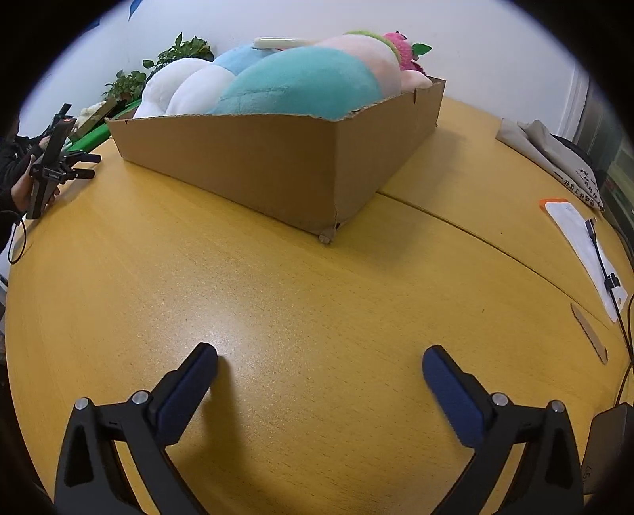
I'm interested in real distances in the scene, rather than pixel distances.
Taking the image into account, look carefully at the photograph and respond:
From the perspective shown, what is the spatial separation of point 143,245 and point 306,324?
146 millimetres

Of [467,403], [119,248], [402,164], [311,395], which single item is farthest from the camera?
[402,164]

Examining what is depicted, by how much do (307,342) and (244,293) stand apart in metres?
0.05

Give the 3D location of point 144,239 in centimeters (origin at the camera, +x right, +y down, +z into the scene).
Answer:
(-14.3, -2.8, 15.9)

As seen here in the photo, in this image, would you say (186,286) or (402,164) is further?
(402,164)

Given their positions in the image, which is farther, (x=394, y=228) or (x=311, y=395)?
(x=394, y=228)

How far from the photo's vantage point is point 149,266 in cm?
14.3

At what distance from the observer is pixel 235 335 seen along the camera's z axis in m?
0.12

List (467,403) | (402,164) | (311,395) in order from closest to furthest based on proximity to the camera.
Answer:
1. (467,403)
2. (311,395)
3. (402,164)

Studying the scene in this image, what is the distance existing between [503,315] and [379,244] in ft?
0.31

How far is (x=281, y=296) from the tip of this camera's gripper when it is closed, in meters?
0.03

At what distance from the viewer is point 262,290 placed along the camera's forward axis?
13.3cm

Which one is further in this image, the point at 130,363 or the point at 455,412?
the point at 130,363

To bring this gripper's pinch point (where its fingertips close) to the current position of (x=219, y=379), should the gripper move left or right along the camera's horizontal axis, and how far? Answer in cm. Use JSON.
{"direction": "left", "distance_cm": 4.9}

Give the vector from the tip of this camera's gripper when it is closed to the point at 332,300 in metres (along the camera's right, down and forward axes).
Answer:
(0.006, -0.022, 0.001)

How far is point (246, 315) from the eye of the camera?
0.12 meters

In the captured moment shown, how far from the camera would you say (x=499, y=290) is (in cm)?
13.0

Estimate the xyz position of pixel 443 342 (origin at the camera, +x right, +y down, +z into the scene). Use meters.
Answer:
(0.066, 0.037, 0.113)

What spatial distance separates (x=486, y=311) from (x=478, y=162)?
0.756 feet

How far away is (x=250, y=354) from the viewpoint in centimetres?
11.1

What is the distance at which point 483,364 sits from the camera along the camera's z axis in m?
0.10

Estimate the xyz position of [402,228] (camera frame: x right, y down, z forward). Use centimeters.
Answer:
(5.9, -3.1, 16.2)

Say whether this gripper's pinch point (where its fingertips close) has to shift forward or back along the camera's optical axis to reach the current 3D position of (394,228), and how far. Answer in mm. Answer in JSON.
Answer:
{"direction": "forward", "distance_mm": 33}

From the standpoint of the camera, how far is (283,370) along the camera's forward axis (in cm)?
10.7

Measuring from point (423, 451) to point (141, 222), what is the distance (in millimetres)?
261

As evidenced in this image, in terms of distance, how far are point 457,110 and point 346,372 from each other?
2.097 ft

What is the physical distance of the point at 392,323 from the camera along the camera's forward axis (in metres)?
0.12
